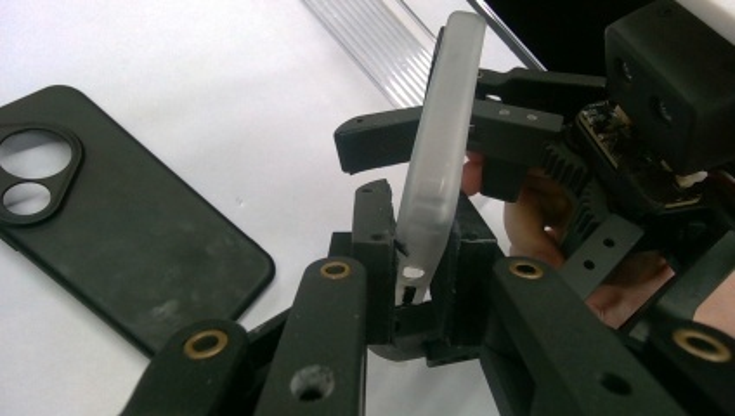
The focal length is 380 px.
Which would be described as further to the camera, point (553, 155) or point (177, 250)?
point (177, 250)

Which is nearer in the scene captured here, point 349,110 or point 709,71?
point 709,71

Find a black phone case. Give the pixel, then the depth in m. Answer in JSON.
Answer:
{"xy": [130, 234], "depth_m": 0.193}

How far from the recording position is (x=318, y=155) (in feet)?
0.908

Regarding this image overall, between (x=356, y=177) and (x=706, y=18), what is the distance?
208 millimetres

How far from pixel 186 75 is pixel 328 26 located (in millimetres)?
141

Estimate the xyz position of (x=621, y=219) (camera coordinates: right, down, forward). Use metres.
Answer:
(0.083, 0.004, 0.122)

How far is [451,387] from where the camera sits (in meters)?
0.246

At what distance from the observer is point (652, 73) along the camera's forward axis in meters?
0.114

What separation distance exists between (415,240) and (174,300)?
0.159m

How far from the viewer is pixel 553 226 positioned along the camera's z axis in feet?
0.569

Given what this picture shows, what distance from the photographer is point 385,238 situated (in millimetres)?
79

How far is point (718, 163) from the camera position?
112 millimetres

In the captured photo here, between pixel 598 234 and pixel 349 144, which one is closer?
pixel 598 234

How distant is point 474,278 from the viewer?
0.261 ft

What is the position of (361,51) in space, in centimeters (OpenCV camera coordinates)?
(-0.6, -14.4, 34.4)

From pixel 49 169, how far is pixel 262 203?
0.111 m

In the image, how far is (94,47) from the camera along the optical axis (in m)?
0.238
